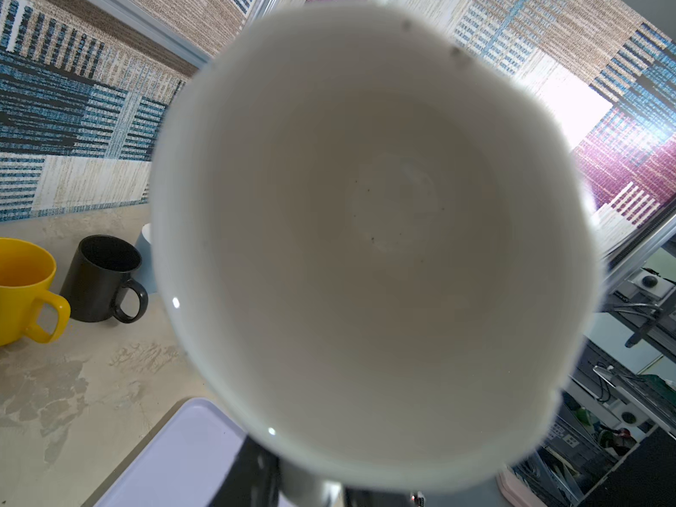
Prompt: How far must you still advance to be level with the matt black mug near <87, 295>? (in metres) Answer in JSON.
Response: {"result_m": 0.267}

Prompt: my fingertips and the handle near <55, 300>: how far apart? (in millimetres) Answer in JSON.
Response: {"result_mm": 387}

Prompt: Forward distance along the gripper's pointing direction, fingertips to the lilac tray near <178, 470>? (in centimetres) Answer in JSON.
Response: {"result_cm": 13.4}

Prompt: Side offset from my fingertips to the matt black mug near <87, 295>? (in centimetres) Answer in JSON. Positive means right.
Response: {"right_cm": -32.2}

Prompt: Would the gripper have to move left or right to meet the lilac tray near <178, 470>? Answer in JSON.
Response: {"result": "left"}

